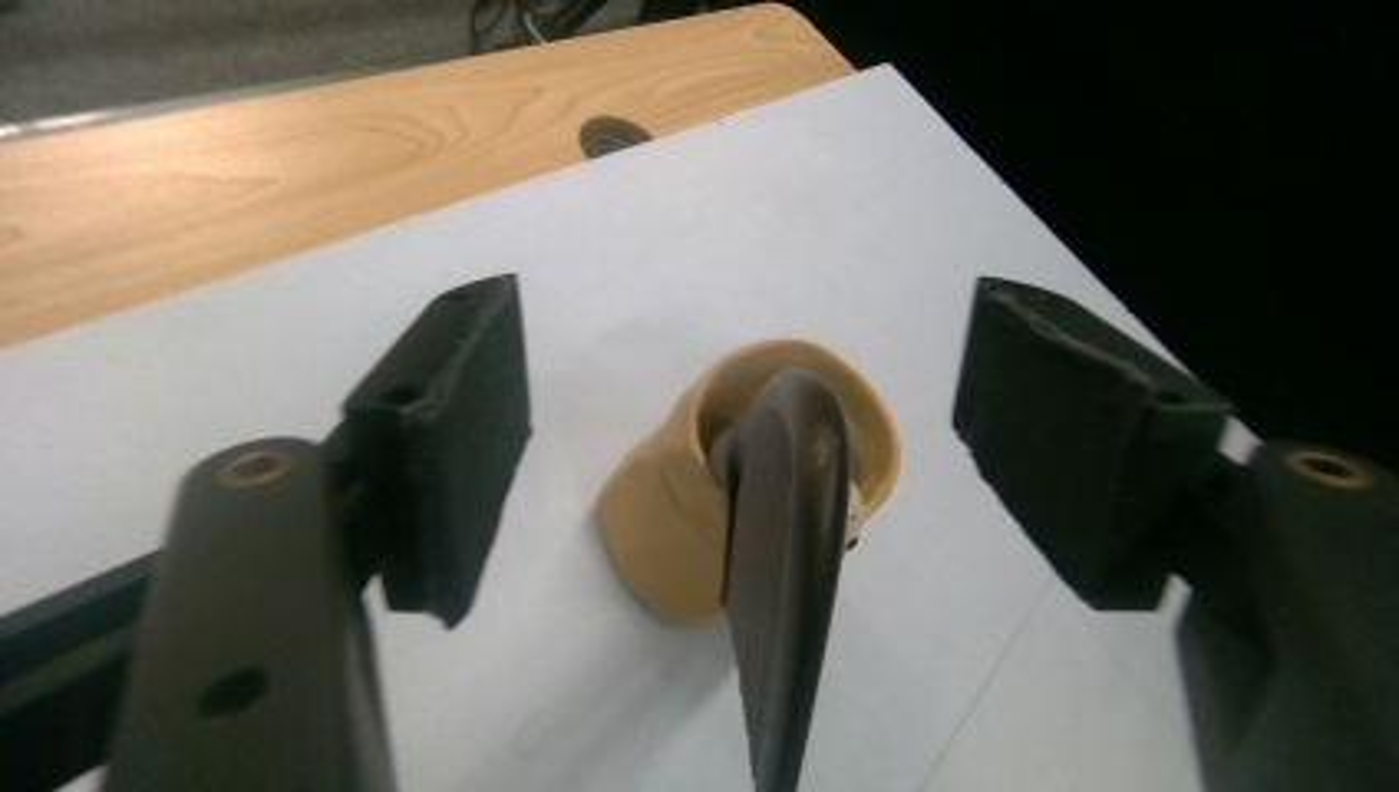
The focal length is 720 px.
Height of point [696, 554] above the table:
50 mm
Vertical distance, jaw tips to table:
164 mm
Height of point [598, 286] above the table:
0 mm
